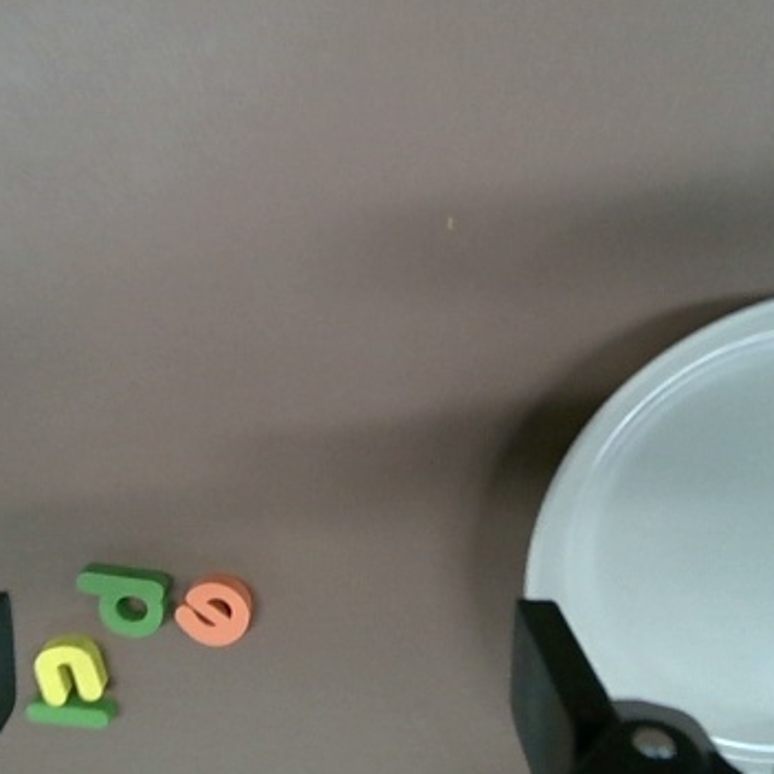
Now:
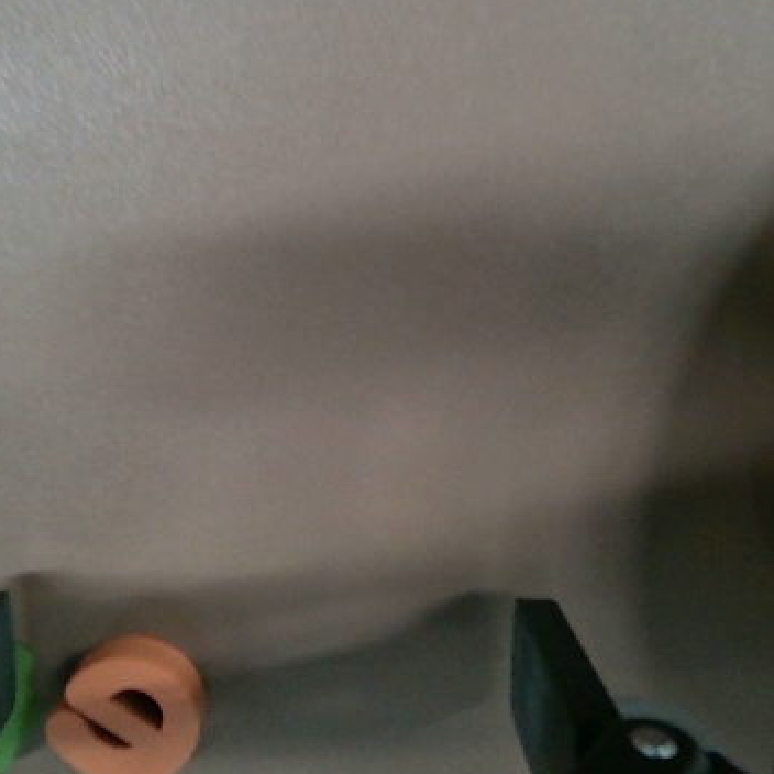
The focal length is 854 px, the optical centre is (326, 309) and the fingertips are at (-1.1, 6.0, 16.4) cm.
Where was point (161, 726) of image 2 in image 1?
[231, 615]
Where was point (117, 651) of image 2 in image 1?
[210, 580]
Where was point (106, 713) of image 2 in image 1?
[204, 609]
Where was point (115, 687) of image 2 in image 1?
[208, 597]
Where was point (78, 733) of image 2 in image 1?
[190, 617]
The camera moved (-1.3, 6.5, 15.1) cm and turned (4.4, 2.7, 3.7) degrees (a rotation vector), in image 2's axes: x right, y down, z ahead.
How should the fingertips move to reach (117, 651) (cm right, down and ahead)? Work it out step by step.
Same point in image 1: (210, 580)
Lens distortion: small
Without the rotation = (210, 580) rotated by (-4.4, -2.7, -3.7) degrees = (185, 665)
Disparity in x = 185 - 117 = 68 px
Pixels from centre = 185 - 326 = -141 px
Depth = (focal length * move right - pixels from centre * move ahead) / disparity = (854 * (-1.3) - (-141) * 15.1) / 68 = (-1110.2 - (-2129.1)) / 68 = 1018.9 / 68 = 15.0 cm
Right of the camera = (x - centre x) * depth / focal length = (117 - 326) * 15.0 / 854 = -3.7 cm
Down from the camera = (y - centre y) * depth / focal length = (651 - 309) * 15.0 / 854 = 6.0 cm
From the fingertips = (right, down, depth) - fingertips = (-3.7, 6.0, 15.0) - (-1.1, 6.0, 16.4) = (-2.6, 0.0, -1.4) cm
Would the fingertips close on that exact spot? maybe
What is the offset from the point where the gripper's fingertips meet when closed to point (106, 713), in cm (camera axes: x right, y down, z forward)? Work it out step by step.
Same point in image 1: (204, 609)
Lens distortion: small
Without the rotation = (204, 609) rotated by (-4.4, -2.7, -3.7) degrees = (181, 696)
Disparity in x = 181 - 106 = 75 px
Pixels from centre = 181 - 326 = -145 px
Depth = (focal length * move right - pixels from centre * move ahead) / disparity = (854 * (-1.3) - (-145) * 15.1) / 75 = (-1110.2 - (-2189.5)) / 75 = 1079.3 / 75 = 14.4 cm
Right of the camera = (x - centre x) * depth / focal length = (106 - 326) * 14.4 / 854 = -3.7 cm
Down from the camera = (y - centre y) * depth / focal length = (713 - 309) * 14.4 / 854 = 6.8 cm
From the fingertips = (right, down, depth) - fingertips = (-3.7, 6.8, 14.4) - (-1.1, 6.0, 16.4) = (-2.6, 0.8, -2.0) cm
Would the fingertips close on that exact spot? maybe
